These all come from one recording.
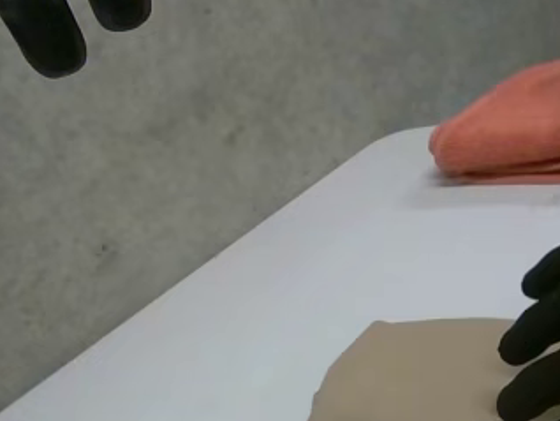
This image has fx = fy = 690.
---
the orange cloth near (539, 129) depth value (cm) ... 57.1
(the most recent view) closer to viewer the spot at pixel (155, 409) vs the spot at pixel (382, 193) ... spot at pixel (155, 409)
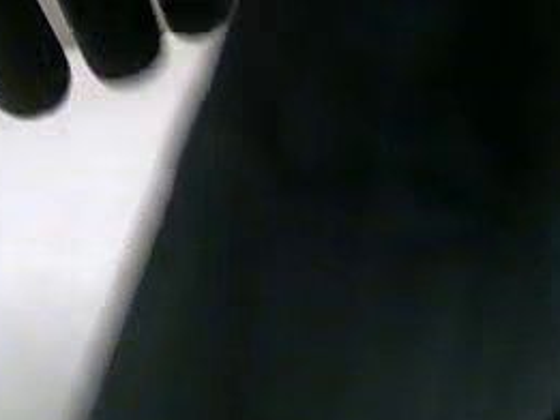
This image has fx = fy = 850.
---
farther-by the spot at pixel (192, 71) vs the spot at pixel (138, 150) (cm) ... 14.0
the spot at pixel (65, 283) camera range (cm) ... 32.3
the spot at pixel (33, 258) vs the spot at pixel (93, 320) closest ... spot at pixel (93, 320)
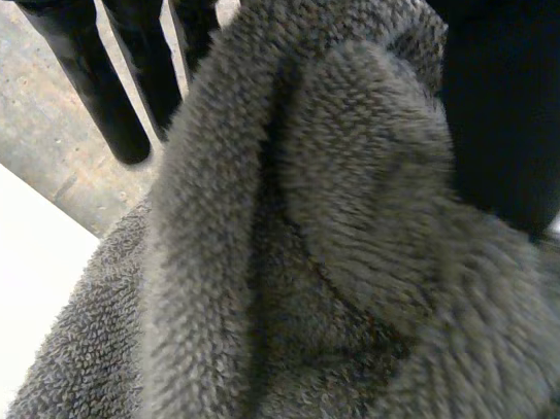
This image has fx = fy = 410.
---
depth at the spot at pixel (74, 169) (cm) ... 44.2
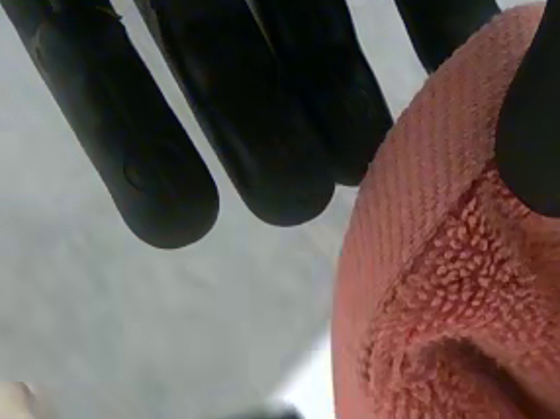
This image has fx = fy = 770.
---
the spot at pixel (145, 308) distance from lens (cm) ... 73.3
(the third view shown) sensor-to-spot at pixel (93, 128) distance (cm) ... 43.8
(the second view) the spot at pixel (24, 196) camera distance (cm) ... 40.1
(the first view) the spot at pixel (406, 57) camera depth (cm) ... 101.8
